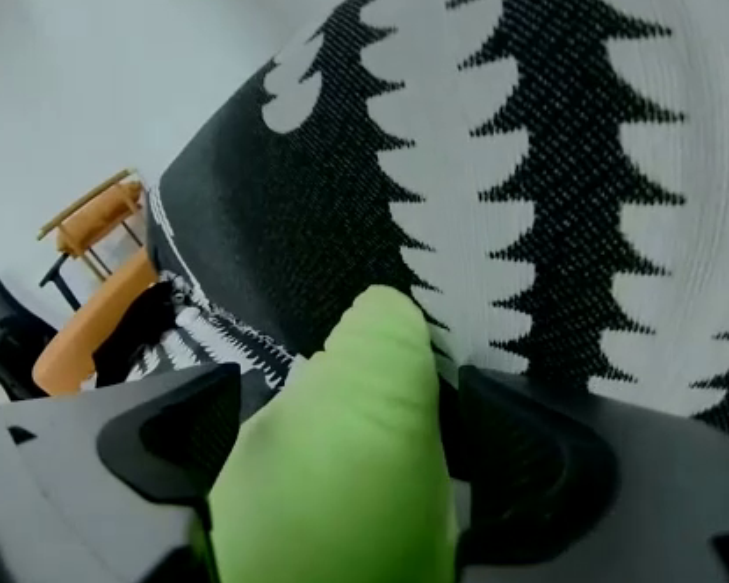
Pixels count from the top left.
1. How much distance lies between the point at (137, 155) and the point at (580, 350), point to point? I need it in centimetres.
87.8 cm or so.
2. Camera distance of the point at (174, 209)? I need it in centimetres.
Approximately 33.6 cm.
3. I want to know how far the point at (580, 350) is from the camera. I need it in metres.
It's roughly 0.073 m from the lens.
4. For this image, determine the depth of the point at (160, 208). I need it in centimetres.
Estimated at 40.9 cm.
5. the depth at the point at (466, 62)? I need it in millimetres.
The camera is 51 mm from the point at (466, 62).
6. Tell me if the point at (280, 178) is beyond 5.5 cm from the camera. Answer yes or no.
yes
